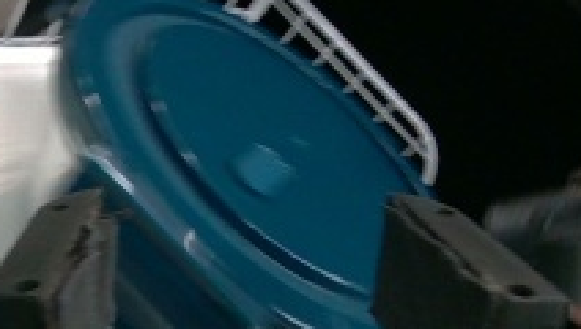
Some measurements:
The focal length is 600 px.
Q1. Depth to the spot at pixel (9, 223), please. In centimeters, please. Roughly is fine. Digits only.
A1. 41

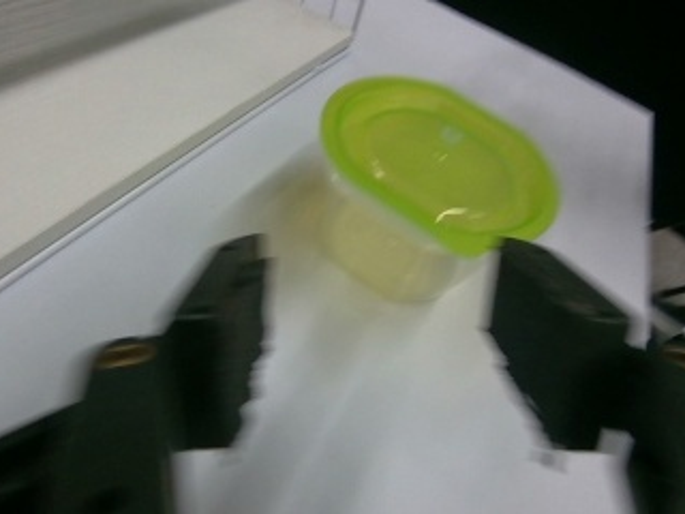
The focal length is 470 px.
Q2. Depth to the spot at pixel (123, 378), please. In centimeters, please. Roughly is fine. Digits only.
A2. 6

